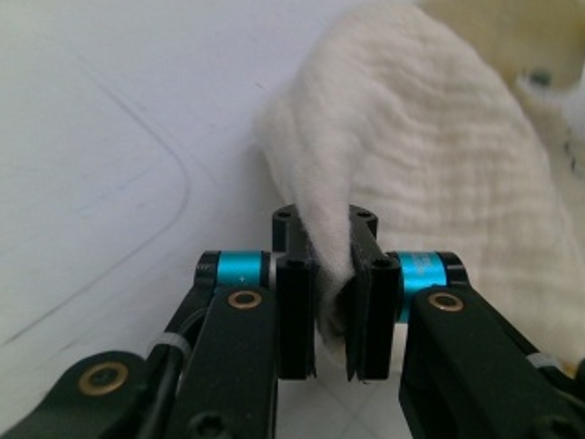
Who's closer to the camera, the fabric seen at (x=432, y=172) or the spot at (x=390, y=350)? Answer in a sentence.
The nearer one is the spot at (x=390, y=350).

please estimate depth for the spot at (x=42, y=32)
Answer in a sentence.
The depth is 17.9 centimeters.

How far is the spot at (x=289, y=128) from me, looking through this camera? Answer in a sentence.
It's roughly 12.5 centimeters from the lens.

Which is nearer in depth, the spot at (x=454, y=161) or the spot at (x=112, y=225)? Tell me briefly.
Closer: the spot at (x=112, y=225)

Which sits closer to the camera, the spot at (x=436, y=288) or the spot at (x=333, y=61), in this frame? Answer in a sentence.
The spot at (x=436, y=288) sits closer.

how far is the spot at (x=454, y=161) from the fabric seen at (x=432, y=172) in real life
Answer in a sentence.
My estimate is 1.1 centimeters.

